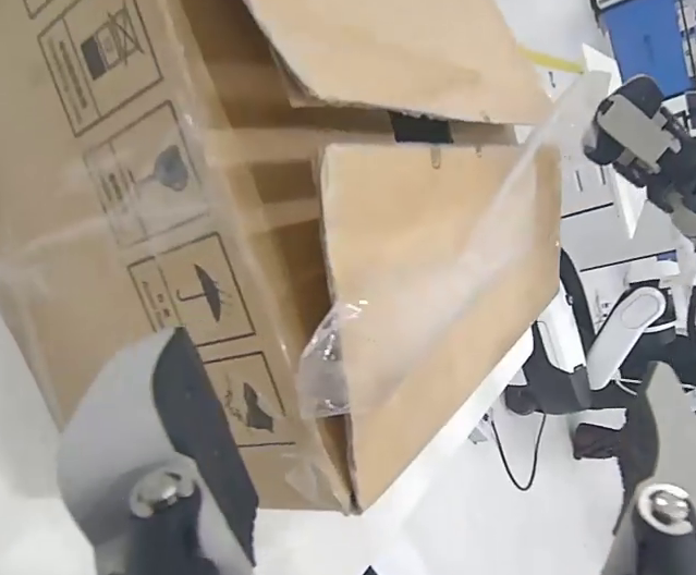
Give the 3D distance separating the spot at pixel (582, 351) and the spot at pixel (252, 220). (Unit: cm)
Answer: 203.8 cm.
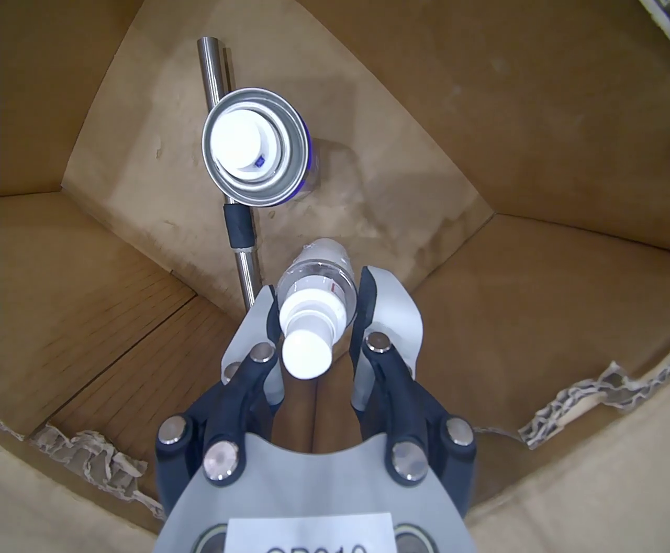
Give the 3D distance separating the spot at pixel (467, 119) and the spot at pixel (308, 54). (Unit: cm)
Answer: 11.5 cm.
